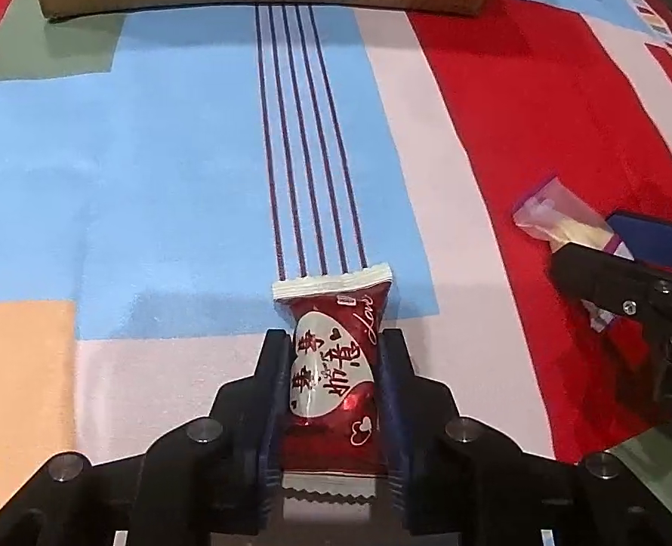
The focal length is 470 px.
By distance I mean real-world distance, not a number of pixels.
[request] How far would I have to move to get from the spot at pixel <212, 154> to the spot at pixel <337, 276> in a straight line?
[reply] Straight line: 64 mm.
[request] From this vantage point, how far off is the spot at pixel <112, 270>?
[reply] Roughly 131 mm.
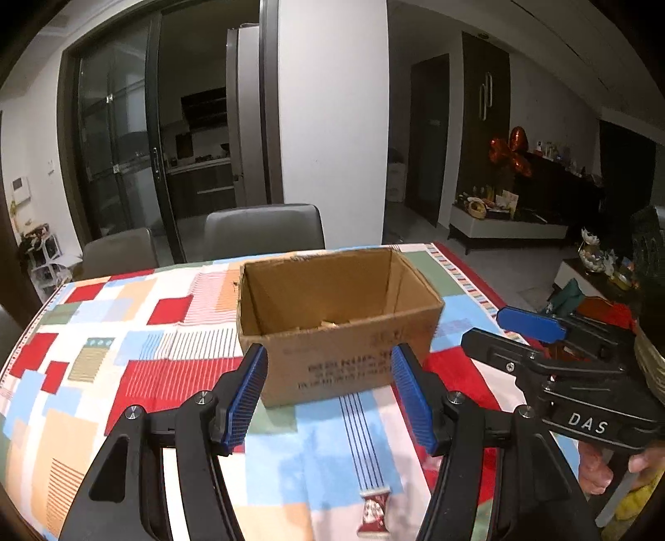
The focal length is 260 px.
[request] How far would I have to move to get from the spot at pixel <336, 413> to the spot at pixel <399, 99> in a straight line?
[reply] Straight line: 3785 mm.
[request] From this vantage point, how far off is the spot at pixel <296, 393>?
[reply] Roughly 307 mm.
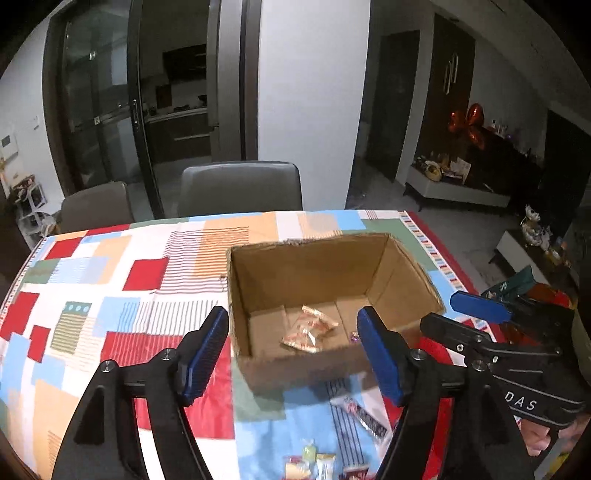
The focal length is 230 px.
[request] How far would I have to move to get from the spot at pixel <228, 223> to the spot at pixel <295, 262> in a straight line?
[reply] Straight line: 324 mm.
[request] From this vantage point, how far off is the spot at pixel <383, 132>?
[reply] Roughly 2702 mm.
